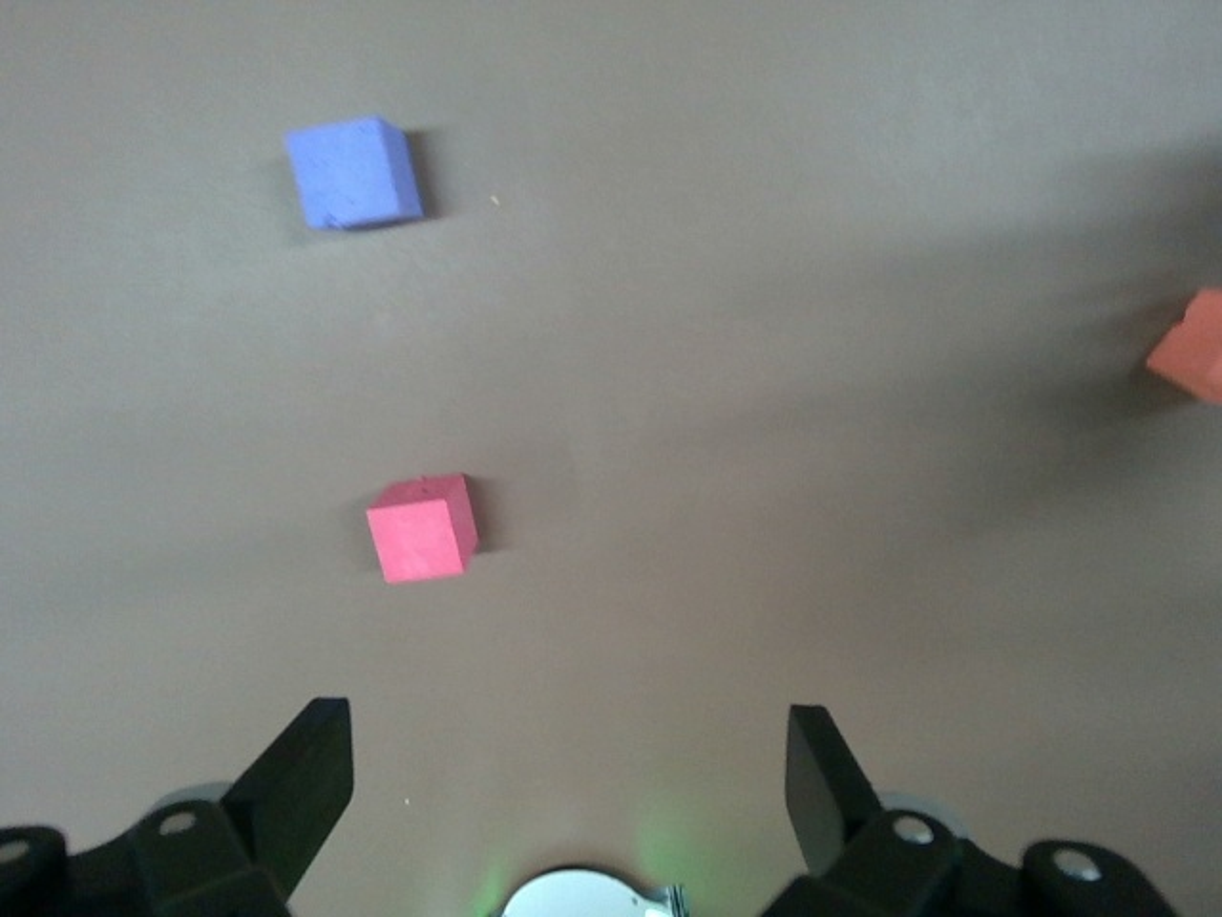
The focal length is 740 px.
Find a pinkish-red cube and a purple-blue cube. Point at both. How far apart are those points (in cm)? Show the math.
Pinkish-red cube: at (422, 524), depth ≈ 53.6 cm
Purple-blue cube: at (354, 172), depth ≈ 46.5 cm
Offset in the image plane ≈ 22.9 cm
Depth offset = 53.6 - 46.5 = 7.1 cm
Distance = √(offset in the image plane² + depth offset²) = √(22.9² + 7.1²) = 24.0 cm
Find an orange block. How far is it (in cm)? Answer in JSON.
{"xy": [1186, 358], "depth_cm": 53.2}
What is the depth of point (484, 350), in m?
0.556
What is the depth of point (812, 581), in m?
0.611
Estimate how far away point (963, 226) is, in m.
0.529
